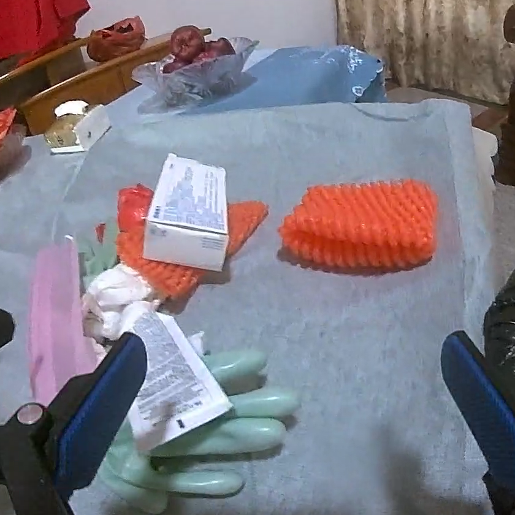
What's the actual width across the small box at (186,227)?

about 54 millimeters

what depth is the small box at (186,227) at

about 237 millimeters

